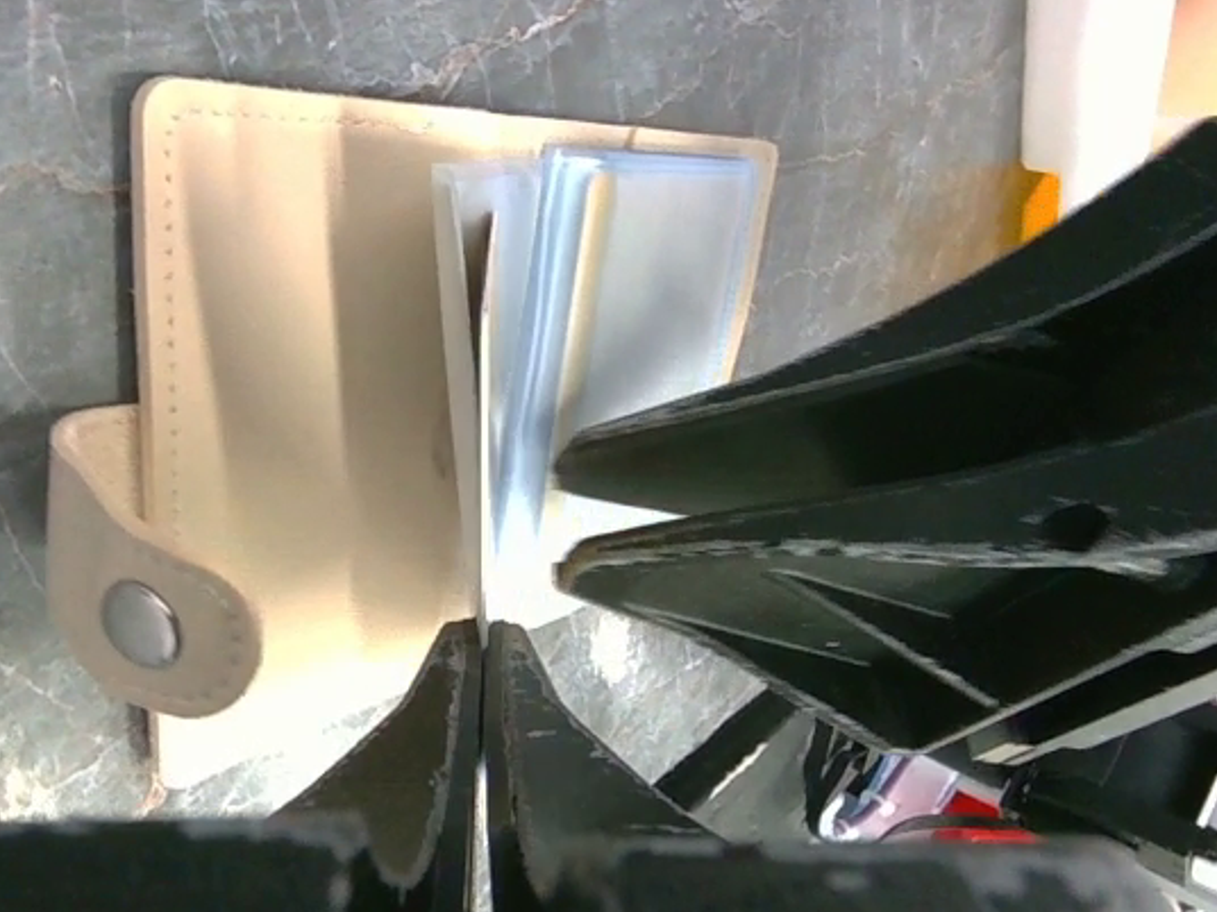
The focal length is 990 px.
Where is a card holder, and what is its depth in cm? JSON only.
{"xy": [257, 545], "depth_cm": 15.4}
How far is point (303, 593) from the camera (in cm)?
16.5
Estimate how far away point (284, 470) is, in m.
0.153
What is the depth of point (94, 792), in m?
0.150
